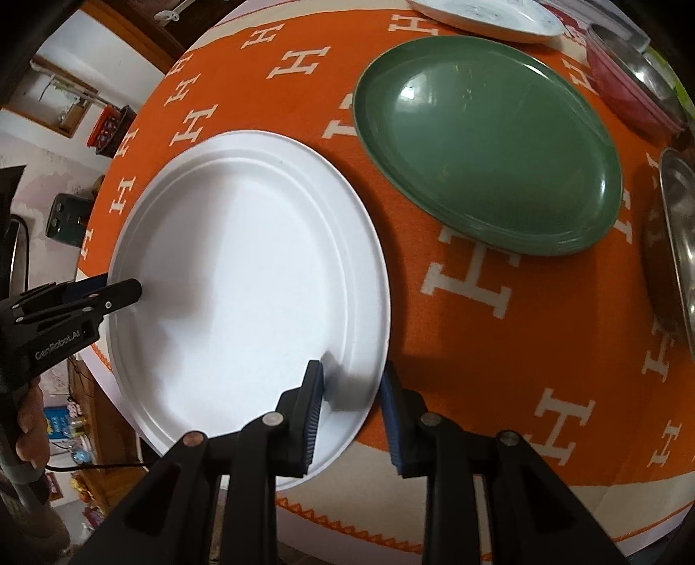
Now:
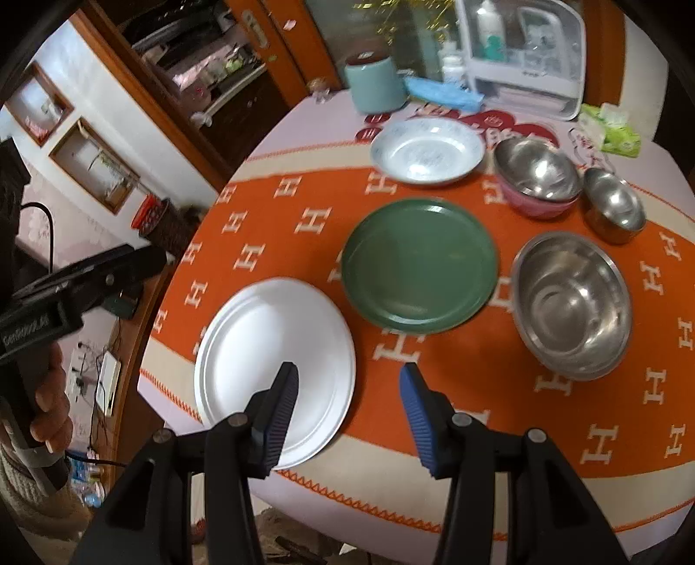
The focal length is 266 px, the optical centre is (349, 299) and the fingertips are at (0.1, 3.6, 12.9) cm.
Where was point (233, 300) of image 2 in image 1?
[155, 181]
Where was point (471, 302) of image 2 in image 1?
[596, 217]
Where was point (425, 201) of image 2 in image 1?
[495, 45]
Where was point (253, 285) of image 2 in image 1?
[189, 153]
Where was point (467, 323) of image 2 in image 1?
[588, 250]
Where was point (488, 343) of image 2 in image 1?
[609, 289]
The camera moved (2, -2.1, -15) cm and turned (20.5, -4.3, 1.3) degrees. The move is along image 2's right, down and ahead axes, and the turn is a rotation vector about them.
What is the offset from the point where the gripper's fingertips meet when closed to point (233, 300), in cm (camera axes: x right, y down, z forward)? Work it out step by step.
Same point in image 1: (155, 181)
Lens distortion: too large to triangulate
Estimated depth ≈ 32.8 cm
Right of the camera ≈ -15.4 cm
Down from the camera ≈ 0.0 cm
From the fingertips = (right, down, depth) - fingertips = (-15.4, 0.0, 32.8) - (0.1, 3.6, 12.9) = (-15.5, -3.6, 19.9) cm
If I closed now, would that point be between the fingertips? no
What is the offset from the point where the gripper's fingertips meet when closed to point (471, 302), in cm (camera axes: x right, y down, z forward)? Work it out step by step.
Same point in image 1: (596, 217)
Lens distortion: too large to triangulate
Estimated depth ≈ 25.0 cm
Right of the camera ≈ 12.4 cm
Down from the camera ≈ 0.2 cm
From the fingertips = (right, down, depth) - fingertips = (12.4, 0.2, 25.0) - (0.1, 3.6, 12.9) = (12.3, -3.4, 12.1) cm
If I closed now, would that point be between the fingertips? no
